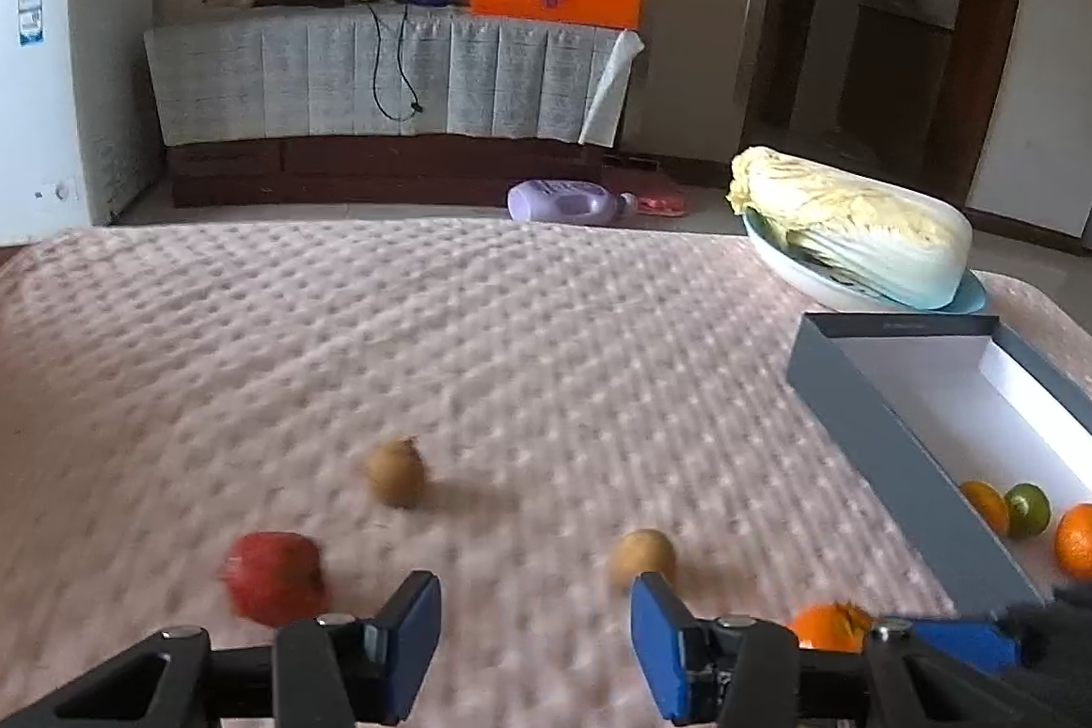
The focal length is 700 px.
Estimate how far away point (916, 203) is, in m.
0.445
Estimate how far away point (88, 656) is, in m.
0.198
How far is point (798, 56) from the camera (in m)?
2.955
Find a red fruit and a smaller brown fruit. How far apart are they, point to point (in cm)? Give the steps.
Red fruit: at (275, 579), depth ~ 21.2 cm
Smaller brown fruit: at (395, 468), depth ~ 27.0 cm
Gap across the image ~ 4.4 cm
Depth gap = 27.0 - 21.2 = 5.8 cm
Straight-line distance = sqrt(gap across the image**2 + depth gap**2) = sqrt(4.4**2 + 5.8**2) = 7.3 cm
